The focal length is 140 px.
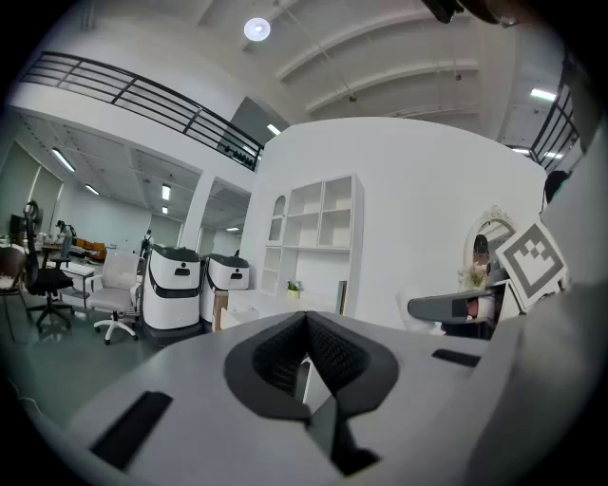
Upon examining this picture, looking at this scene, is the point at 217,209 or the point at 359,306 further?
the point at 217,209

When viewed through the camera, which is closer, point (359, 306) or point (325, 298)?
point (359, 306)

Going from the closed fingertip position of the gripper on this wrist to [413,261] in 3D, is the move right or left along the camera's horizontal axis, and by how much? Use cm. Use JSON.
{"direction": "right", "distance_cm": 80.7}

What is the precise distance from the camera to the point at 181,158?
5.225 feet

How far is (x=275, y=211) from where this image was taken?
1.59 metres

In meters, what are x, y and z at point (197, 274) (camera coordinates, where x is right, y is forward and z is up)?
(-1.197, 1.359, -0.366)

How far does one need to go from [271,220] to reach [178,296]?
1281 millimetres

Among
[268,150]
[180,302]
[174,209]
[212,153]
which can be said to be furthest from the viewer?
[174,209]

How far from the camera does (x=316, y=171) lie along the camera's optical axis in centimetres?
167.8

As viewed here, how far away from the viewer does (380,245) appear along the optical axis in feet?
3.60

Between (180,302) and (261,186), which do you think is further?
(261,186)

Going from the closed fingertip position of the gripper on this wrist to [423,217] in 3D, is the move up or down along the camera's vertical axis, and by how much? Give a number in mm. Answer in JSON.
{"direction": "up", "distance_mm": 242}

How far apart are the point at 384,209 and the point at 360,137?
0.97 meters

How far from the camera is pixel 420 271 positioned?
88.0 cm

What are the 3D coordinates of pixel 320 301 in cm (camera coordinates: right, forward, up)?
(14.9, 130.6, -56.8)

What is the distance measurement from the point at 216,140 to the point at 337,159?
7.548ft

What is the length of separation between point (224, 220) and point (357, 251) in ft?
18.67

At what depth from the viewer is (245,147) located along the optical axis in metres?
2.77

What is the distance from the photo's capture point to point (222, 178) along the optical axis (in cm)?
215.5

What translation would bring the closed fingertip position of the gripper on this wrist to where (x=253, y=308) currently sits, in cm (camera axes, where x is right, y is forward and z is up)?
(-39.9, 88.6, -44.7)

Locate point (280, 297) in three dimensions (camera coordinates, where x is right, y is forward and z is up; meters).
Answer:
(-0.237, 1.346, -0.547)

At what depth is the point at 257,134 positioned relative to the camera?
378.6 cm

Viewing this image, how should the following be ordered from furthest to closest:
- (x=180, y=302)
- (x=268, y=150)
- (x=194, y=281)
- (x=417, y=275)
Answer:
(x=268, y=150), (x=194, y=281), (x=180, y=302), (x=417, y=275)

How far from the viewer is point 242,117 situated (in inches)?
128.98

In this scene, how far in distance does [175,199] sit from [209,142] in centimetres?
281.7

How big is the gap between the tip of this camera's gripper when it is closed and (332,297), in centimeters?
125.0

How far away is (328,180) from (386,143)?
2.543 ft
